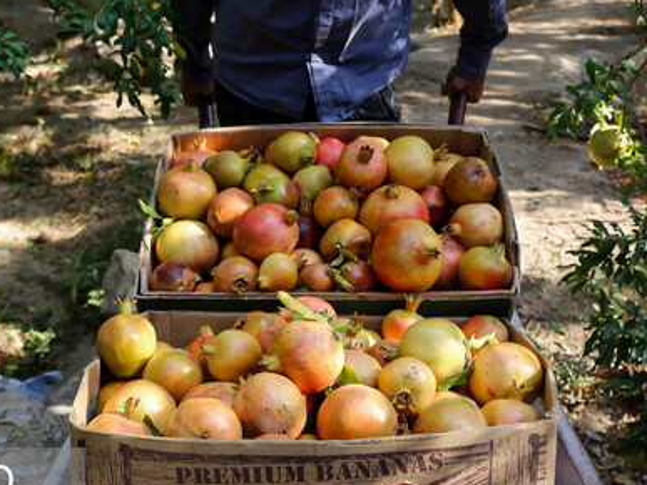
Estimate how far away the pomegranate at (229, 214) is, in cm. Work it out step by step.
Edge pixels: (243, 190), (214, 233)
Real size ~ 15.2 cm
Apparent size = sqrt((243 - 214)**2 + (233 - 190)**2) = 52 px
Focal length ~ 810 px
Depth = focal length * real size / apparent size = 810 * 15.2 / 52 = 236.8 cm
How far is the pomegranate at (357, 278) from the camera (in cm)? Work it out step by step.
Edge pixels: (334, 275), (374, 275)
Real size ~ 10.8 cm
Apparent size = 374 - 334 = 40 px
Depth = focal length * real size / apparent size = 810 * 10.8 / 40 = 218.7 cm
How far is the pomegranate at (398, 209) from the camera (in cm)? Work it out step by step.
Edge pixels: (359, 220), (427, 205)
Real size ~ 19.6 cm
Apparent size = sqrt((427 - 359)**2 + (220 - 205)**2) = 70 px
Depth = focal length * real size / apparent size = 810 * 19.6 / 70 = 226.8 cm
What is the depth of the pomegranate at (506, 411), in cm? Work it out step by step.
Edge pixels: (483, 415), (536, 409)
Real size ~ 10.9 cm
Apparent size = sqrt((536 - 483)**2 + (415 - 409)**2) = 53 px
Depth = focal length * real size / apparent size = 810 * 10.9 / 53 = 166.6 cm
